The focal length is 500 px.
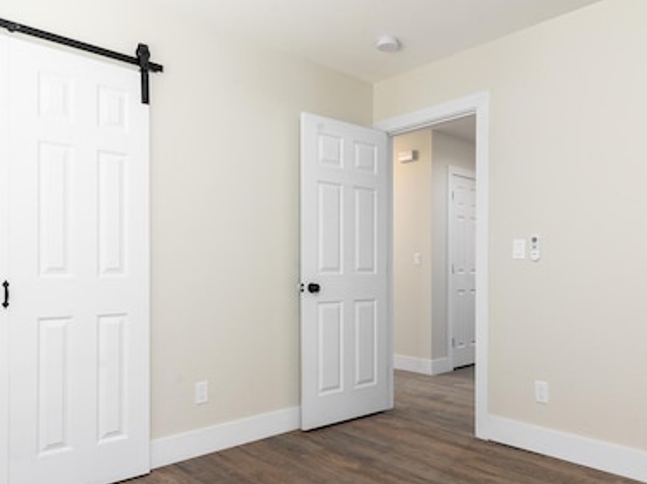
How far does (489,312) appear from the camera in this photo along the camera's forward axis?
3279 millimetres

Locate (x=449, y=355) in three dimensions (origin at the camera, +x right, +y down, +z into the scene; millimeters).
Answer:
(1386, 1256, 5402)

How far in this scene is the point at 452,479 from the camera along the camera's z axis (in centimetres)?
259

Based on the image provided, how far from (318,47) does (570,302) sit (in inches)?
91.4

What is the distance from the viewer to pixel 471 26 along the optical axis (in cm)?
314

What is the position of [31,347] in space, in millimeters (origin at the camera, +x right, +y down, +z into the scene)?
(-1388, 505, 2371)

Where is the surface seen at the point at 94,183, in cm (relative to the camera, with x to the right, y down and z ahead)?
(-119, -30, 260)

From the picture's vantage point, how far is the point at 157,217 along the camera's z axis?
287 cm

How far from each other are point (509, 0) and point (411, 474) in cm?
270

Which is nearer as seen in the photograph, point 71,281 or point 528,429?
point 71,281

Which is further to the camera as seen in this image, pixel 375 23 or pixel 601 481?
pixel 375 23

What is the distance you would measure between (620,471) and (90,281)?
9.82 feet

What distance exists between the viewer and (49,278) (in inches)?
96.0

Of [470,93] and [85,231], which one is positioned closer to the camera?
[85,231]

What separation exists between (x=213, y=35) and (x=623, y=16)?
7.81 ft

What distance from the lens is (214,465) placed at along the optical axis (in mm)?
2789

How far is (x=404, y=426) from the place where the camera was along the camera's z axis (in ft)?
11.5

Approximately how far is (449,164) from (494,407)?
10.1ft

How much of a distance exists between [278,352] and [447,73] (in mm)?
2321

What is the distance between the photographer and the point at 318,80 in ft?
12.2

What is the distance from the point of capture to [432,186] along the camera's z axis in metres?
5.32
